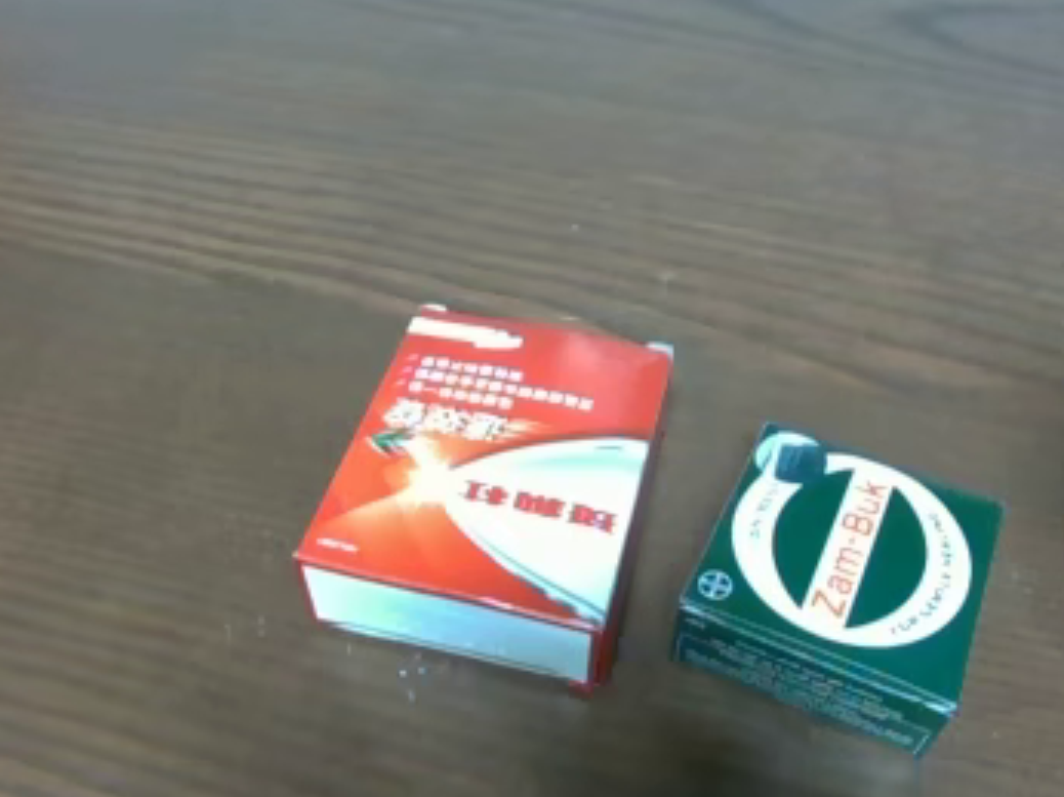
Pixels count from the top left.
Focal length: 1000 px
How wide is the red box near (462, 552), so I know how far to open the claw in inches? No need to be exact. Just the number.
3
Would a 5.9 in slot accommodate the dark green ointment box near (837, 576) widthwise? Yes or no?
Yes.
How far is the dark green ointment box near (837, 576) located from the red box near (462, 552) in inches? No need to be exact. Just the number.
3
